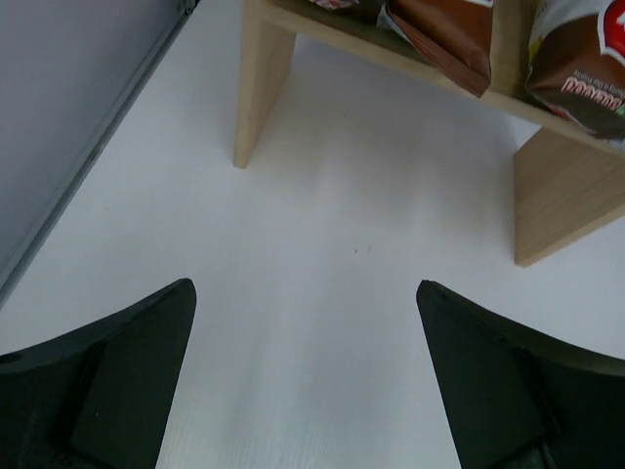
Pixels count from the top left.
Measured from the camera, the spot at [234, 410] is 35 cm away.
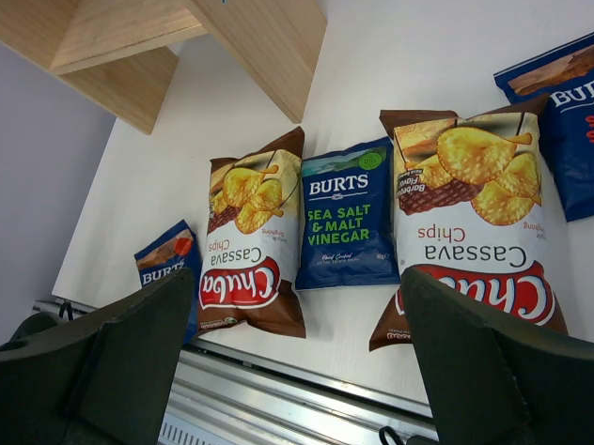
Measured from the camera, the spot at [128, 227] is 73 cm away.
